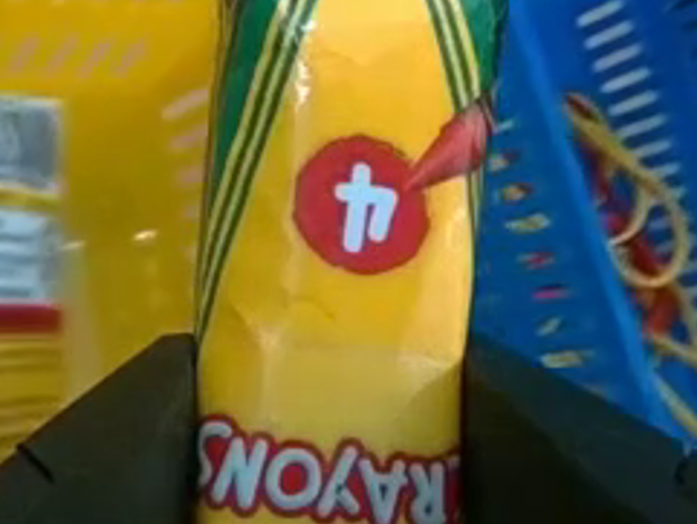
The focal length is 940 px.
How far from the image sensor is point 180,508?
0.088 m

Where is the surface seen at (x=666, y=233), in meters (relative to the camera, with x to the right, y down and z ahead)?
(0.085, -0.008, 0.266)

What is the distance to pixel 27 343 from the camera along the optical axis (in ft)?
0.389

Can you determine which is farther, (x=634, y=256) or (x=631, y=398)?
(x=634, y=256)

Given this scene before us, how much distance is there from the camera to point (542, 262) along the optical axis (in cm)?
19.1

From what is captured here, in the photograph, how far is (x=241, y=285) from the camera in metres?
0.098

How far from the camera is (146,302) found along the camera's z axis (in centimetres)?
17.8

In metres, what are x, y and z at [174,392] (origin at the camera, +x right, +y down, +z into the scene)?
(-0.016, 0.012, 0.087)

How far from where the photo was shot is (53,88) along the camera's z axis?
165 mm

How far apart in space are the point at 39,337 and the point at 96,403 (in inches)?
1.66

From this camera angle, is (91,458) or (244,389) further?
(244,389)

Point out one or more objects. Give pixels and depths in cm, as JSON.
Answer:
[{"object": "yellow crayon packet", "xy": [336, 279], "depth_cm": 9.8}]

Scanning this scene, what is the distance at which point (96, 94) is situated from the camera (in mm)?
172

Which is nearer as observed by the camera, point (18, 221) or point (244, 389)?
point (244, 389)

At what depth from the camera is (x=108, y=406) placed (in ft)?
0.269

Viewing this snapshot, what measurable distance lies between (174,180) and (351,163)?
9.0cm

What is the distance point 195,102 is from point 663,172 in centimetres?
14.8

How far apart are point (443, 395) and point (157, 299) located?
0.094m
